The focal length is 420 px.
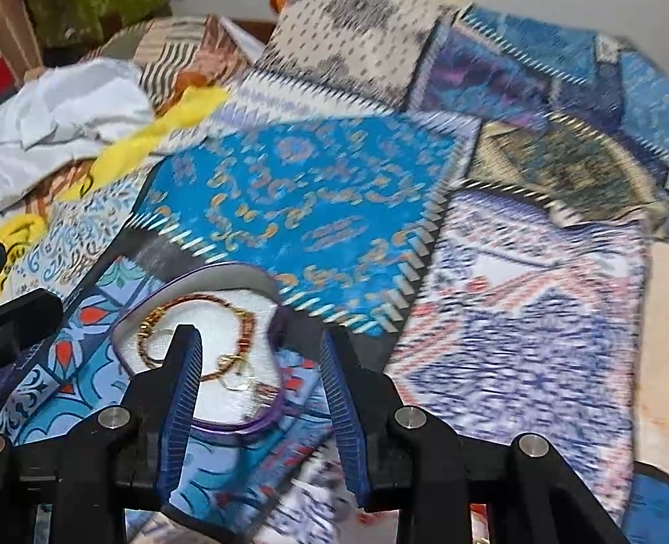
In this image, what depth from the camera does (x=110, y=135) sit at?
0.613m

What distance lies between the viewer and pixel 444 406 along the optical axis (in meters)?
0.186

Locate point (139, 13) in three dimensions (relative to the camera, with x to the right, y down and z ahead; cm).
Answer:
(-70.9, -99.3, 124.9)

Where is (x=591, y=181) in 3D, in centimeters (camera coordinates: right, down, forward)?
(27.5, -8.5, 37.2)

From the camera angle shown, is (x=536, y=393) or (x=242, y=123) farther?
(x=242, y=123)

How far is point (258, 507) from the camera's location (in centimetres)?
15.9

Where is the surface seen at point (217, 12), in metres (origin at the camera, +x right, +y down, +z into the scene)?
(-0.444, -1.070, 1.438)

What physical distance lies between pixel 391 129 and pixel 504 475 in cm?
37.1

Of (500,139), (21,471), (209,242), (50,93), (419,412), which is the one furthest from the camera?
(50,93)

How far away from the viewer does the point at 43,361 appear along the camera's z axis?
223mm

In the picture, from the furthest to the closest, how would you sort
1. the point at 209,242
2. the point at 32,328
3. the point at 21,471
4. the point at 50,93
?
the point at 50,93
the point at 209,242
the point at 32,328
the point at 21,471

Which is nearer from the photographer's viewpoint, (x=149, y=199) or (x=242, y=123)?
(x=149, y=199)

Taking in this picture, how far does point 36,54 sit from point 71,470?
188.7 centimetres

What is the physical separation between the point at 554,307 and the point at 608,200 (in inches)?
9.01

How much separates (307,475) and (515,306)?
0.500 feet

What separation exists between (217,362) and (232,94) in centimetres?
43.5

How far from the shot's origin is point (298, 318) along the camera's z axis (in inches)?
10.26

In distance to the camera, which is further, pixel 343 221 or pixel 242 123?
pixel 242 123

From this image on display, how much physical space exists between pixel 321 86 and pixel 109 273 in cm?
38.4

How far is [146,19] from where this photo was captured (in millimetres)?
1314

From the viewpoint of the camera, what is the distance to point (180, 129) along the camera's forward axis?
1.511 ft

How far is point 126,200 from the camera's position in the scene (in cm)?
30.4

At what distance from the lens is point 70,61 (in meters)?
1.268
